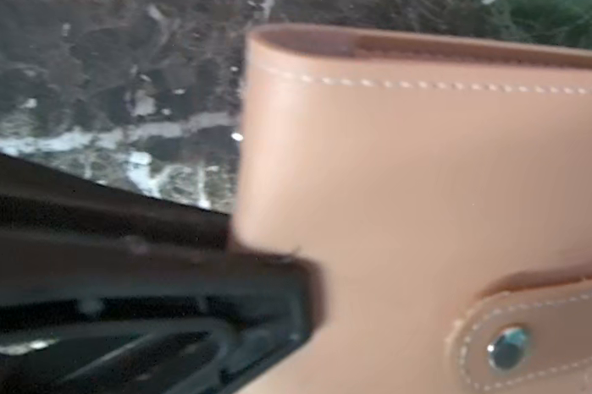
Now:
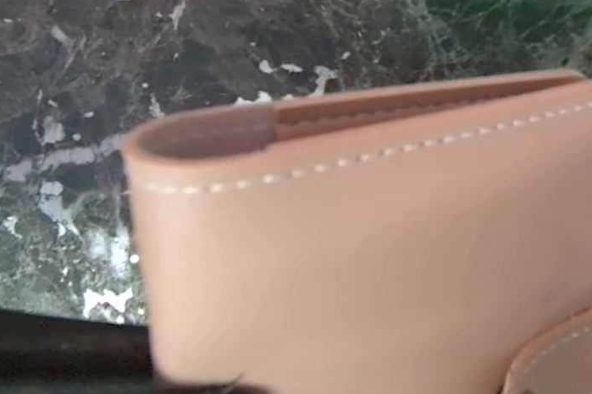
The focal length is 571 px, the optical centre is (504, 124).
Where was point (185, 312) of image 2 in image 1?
moved
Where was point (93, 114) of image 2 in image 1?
[183, 91]
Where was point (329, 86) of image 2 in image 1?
hidden
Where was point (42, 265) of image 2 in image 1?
hidden
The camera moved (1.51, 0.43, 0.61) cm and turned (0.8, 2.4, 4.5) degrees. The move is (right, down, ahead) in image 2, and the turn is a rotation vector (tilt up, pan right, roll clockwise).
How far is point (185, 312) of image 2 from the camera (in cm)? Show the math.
Match in image 1: it moved, so can't triangulate
Depth ≈ 7.6 cm
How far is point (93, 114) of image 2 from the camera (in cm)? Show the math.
Match in image 1: (183, 91)
Lens distortion: small
Corrected for the turn = (183, 91) rotated by (-0.8, -2.4, -4.5) degrees = (150, 125)
Disparity in x = 150 − 93 = 57 px
Pixels from centre = 150 − 504 = -354 px
Depth = (focal length × move right − pixels from centre × move ahead) ÷ disparity = (571 × 1.51 − (-354) × 0.61) ÷ 57 = (862.21 − (-215.94)) ÷ 57 = 1078.15 ÷ 57 = 18.9 cm
